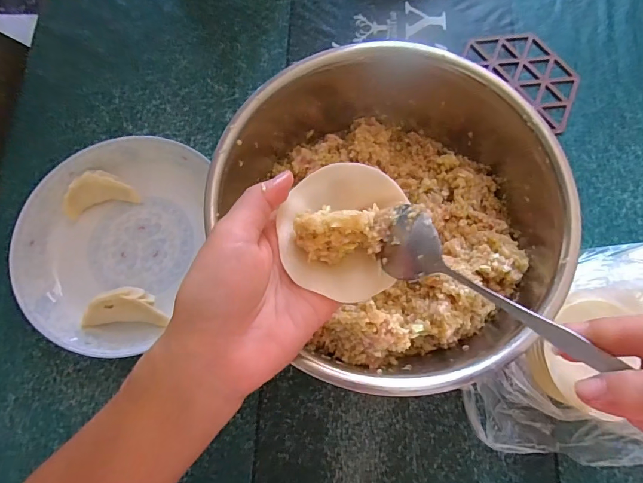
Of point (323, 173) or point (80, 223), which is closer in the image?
point (323, 173)

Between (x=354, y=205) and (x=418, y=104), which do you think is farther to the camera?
(x=418, y=104)

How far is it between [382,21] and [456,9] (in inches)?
3.47

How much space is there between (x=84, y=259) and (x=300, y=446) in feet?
0.855

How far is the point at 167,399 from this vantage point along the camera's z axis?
0.181 metres

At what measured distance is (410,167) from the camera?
350 millimetres

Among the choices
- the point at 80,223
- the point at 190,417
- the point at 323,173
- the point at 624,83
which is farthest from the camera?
the point at 624,83

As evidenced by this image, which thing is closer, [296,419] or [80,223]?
[296,419]

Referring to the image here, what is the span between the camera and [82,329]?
0.335 m

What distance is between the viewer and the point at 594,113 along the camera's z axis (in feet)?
1.347

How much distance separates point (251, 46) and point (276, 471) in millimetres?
426

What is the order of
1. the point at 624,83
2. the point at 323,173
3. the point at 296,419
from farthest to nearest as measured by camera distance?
the point at 624,83, the point at 296,419, the point at 323,173

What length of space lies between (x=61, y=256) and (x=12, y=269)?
0.123 feet

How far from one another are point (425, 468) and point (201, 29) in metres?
0.498

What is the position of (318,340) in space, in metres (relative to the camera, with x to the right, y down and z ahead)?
(-0.002, 0.071, 0.279)

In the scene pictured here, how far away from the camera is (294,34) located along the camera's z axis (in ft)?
1.450

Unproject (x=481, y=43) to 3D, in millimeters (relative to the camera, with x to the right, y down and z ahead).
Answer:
(179, -221, 435)

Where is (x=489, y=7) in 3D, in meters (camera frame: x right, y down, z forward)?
(0.194, -0.270, 0.448)

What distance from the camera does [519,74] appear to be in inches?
16.66

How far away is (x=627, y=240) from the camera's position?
374 mm

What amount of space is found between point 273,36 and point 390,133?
18.8 centimetres

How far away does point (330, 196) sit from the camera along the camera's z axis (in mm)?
234

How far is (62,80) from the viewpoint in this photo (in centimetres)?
43.2
